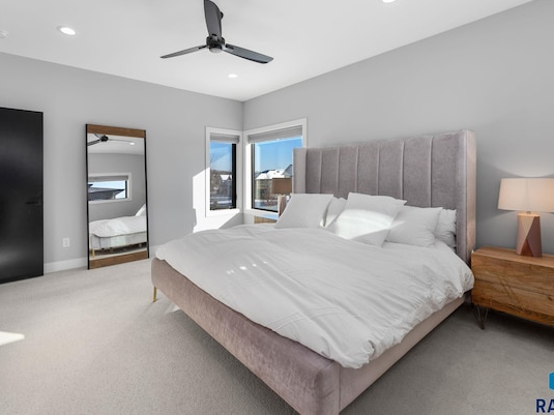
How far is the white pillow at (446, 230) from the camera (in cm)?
267.8
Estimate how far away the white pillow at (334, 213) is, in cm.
328.9
